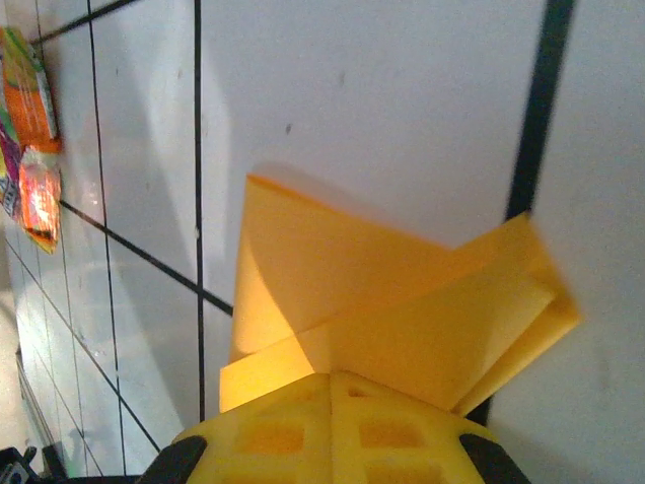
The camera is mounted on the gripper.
Can you see whether the point at column 206, row 218 or the point at column 510, row 421 is farther from the camera? Use a full sentence.
Between the point at column 510, row 421 and the point at column 206, row 218, the one that lies farther from the camera is the point at column 206, row 218.
6cm — is the point at column 382, row 225 closer than that to the camera? Yes or no?
no
What is the distance between the camera and the point at column 278, row 360? Use centimeters. Use a full sentence.
In this image, the depth of the point at column 278, row 360 is roughly 10.5cm.
Depth-wise, how much farther is the point at column 127, row 322 than the point at column 441, row 386? Use centimeters. Use a full sentence.
The distance from the camera to the point at column 127, row 322 minus the distance to the point at column 441, row 386 comes out to 13.0cm.
How far into the scene is the point at column 513, row 265, counting from the camera? Use centimeters. Use a full sentence.
Measured from the camera, the point at column 513, row 265 is 6.2cm away.
Work out how far the point at column 206, row 218 is from the point at column 127, row 322. Use centimeters. Use a full sentence.
The distance from the point at column 206, row 218 to the point at column 127, row 322 is 10.8cm.
